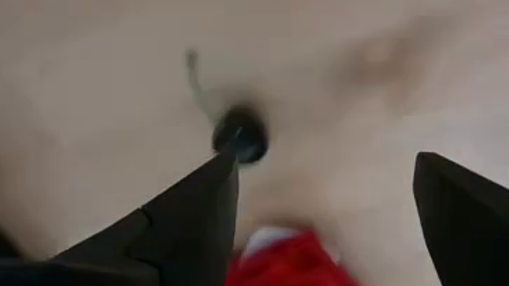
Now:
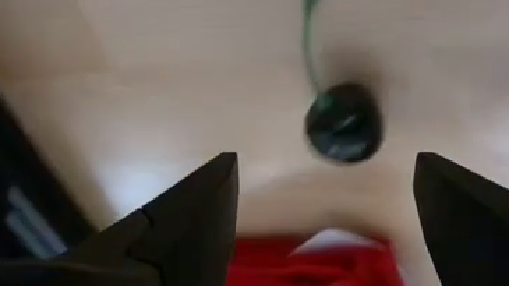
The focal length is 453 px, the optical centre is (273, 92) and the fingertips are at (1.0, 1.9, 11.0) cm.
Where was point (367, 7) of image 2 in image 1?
[230, 52]
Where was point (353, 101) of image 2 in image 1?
[241, 119]
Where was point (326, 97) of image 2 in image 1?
[222, 122]
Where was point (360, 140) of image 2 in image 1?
[250, 143]
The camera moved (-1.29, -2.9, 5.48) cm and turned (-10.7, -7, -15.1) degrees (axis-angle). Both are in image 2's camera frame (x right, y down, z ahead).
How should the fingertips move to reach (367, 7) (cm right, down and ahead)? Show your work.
Match in image 1: (230, 52)
Lens distortion: small
With the camera's turn undone = (230, 52) rotated by (10.7, 7, 15.1) degrees = (308, -38)
Parallax in x = 308 − 367 = -59 px
Pixels from centre = 308 − 273 = 35 px
Depth = (focal length × move right − pixels from centre × move ahead) ÷ parallax = (453 × (-1.29) − 35 × 5.48) ÷ (-59) = (-584.37 − 191.8) ÷ (-59) = -776.17 ÷ (-59) = 13.2 cm
Right of the camera = (x − centre x) × depth ÷ focal length = (367 − 273) × 13.2 ÷ 453 = 2.7 cm
Down from the camera = (y − centre y) × depth ÷ focal length = (7 − 92) × 13.2 ÷ 453 = -2.5 cm
Offset = (right, down, depth) − fingertips = (2.7, -2.5, 13.2) − (1.0, 1.9, 11.0) = (1.7, -4.4, 2.2) cm
Would the fingertips close on that exact spot? no
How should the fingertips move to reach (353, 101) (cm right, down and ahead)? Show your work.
Match in image 1: (241, 119)
Lens distortion: small
With the camera's turn undone = (241, 119) rotated by (10.7, 7, 15.1) degrees = (301, 33)
Parallax in y = 33 − 101 = -68 px
Pixels from centre = 33 − 92 = -59 px
Depth = (focal length × move down − pixels from centre × move ahead) ÷ parallax = (453 × (-2.9) − (-59) × 5.48) ÷ (-68) = (-1313.7 − (-323.32)) ÷ (-68) = -990.38 ÷ (-68) = 14.6 cm
Right of the camera = (x − centre x) × depth ÷ focal length = (353 − 273) × 14.6 ÷ 453 = 2.6 cm
Down from the camera = (y − centre y) × depth ÷ focal length = (101 − 92) × 14.6 ÷ 453 = 0.3 cm
Offset = (right, down, depth) − fingertips = (2.6, 0.3, 14.6) − (1.0, 1.9, 11.0) = (1.6, -1.6, 3.6) cm
Would the fingertips close on that exact spot? no
